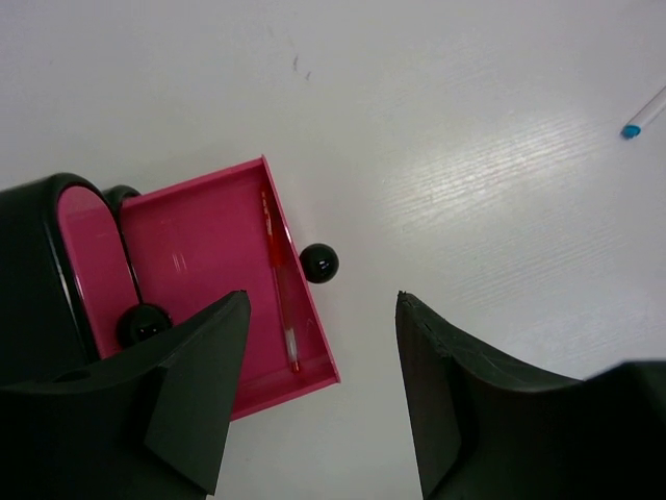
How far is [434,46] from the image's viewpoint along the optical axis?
373 millimetres

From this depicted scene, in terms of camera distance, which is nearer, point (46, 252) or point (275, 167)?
point (46, 252)

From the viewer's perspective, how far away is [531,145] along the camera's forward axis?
0.373 metres

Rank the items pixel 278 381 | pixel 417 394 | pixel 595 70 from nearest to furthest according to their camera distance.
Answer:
1. pixel 417 394
2. pixel 278 381
3. pixel 595 70

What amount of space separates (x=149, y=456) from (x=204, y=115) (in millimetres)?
361

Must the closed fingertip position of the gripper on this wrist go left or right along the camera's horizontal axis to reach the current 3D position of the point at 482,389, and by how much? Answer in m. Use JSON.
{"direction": "right", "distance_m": 0.029}

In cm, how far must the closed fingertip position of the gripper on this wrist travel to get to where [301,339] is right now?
17.0

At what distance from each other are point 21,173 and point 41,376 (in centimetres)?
27.5

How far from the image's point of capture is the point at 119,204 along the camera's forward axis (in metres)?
0.276

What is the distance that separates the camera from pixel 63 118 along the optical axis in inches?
15.13

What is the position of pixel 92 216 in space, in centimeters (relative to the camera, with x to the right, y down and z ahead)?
(-14.4, -2.0, 23.7)

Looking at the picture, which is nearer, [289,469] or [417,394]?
[417,394]

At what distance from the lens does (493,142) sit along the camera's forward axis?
0.374 m

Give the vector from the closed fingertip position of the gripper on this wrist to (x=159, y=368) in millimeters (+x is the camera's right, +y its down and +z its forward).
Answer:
(-28, 4, -70)

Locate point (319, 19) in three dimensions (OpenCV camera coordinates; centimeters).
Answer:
(-1.6, -21.4, 37.5)

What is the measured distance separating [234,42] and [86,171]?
7.33 inches

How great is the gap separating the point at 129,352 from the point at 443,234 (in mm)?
325

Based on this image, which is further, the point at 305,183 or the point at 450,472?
the point at 305,183

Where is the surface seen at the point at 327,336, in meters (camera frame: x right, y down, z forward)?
(-0.009, 0.082, 0.385)

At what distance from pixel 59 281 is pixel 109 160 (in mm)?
221

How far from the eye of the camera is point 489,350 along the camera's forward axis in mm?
90

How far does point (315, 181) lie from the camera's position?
380 mm

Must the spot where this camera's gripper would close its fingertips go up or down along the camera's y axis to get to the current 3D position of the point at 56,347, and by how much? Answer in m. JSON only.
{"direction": "down", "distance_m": 0.031}

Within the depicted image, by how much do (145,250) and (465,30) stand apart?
1.109 feet

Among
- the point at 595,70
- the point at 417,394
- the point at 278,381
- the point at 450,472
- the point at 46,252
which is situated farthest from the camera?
the point at 595,70

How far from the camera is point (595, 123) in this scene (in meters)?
0.370

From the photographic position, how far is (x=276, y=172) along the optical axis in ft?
1.250
